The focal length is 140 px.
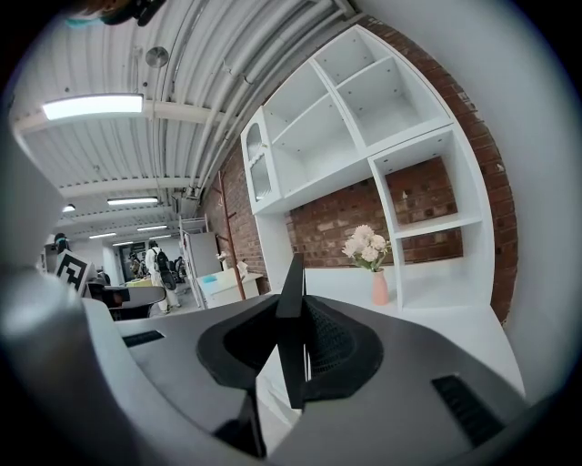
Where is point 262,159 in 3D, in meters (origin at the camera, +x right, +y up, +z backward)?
(-0.174, 0.404, -0.749)

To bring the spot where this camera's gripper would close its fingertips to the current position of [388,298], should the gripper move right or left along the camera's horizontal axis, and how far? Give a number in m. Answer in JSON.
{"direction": "right", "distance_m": 0.379}

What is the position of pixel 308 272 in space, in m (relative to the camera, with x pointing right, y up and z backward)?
(0.114, -0.300, -0.916)

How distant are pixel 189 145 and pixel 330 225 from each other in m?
2.63

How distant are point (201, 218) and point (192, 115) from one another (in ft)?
8.18

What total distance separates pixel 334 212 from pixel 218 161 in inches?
87.71

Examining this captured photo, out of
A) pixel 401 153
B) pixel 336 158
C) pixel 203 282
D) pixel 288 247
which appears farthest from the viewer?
pixel 203 282

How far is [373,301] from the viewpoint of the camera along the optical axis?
1.466 ft

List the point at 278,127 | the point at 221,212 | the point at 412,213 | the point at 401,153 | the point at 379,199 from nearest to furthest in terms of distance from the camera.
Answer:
1. the point at 401,153
2. the point at 412,213
3. the point at 379,199
4. the point at 278,127
5. the point at 221,212

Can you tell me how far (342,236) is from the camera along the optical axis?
2.634 feet

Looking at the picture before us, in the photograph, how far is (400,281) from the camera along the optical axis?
1.124 feet

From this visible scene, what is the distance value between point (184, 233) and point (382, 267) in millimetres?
3662

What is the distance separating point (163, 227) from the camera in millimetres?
3289

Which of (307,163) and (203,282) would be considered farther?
(203,282)

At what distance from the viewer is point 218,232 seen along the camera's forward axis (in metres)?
2.53

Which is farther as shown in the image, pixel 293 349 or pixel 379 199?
pixel 379 199

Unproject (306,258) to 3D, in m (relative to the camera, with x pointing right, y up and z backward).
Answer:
(0.112, -0.228, -1.027)

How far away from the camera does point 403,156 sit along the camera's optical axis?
1.136 ft

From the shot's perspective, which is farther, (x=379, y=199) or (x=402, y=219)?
(x=379, y=199)

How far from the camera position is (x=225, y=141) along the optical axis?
1.61 metres

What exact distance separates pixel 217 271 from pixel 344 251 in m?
2.65

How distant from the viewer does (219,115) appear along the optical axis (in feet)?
4.15

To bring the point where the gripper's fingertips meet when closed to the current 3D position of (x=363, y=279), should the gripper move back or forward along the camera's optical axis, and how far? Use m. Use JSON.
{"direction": "forward", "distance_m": 0.542}

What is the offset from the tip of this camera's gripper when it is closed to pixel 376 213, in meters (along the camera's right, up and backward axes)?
(0.442, 0.133, -0.543)

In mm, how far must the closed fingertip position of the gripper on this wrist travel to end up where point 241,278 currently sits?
1016

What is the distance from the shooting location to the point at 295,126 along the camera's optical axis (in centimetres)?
58.7

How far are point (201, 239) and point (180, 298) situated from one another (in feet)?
7.23
